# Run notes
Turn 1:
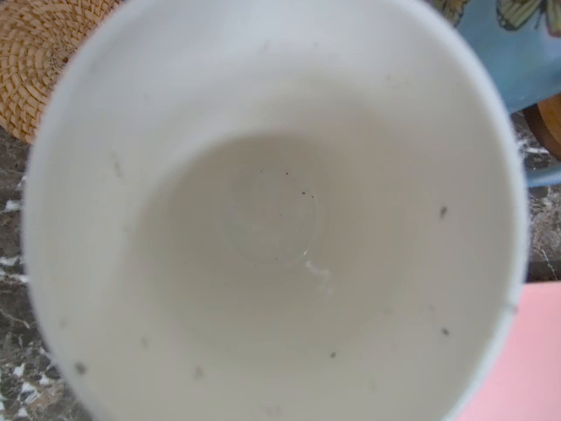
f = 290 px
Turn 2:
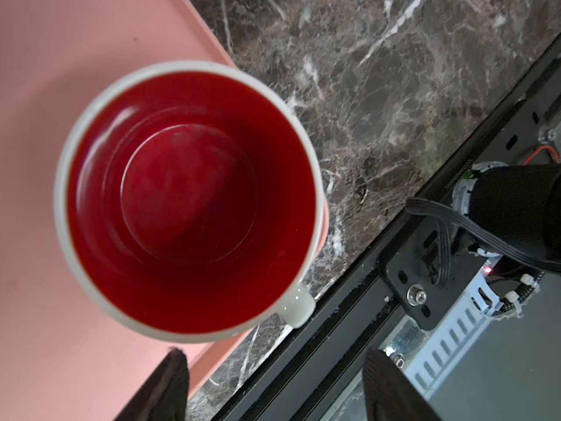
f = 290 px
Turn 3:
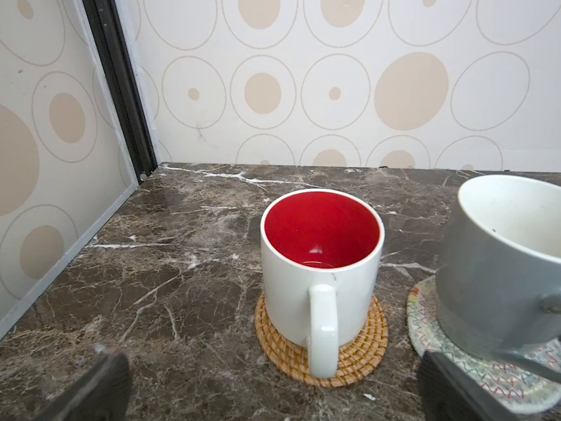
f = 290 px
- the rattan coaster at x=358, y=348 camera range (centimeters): 22.1
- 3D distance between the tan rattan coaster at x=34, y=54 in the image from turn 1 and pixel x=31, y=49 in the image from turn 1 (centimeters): 0.3
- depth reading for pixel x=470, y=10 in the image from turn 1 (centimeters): 13.9
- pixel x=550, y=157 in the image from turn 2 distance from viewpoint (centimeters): 26.1
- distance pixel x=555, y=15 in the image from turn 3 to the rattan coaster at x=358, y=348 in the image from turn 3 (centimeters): 47.2
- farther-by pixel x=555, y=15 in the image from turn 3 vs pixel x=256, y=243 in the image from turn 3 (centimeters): 5.6
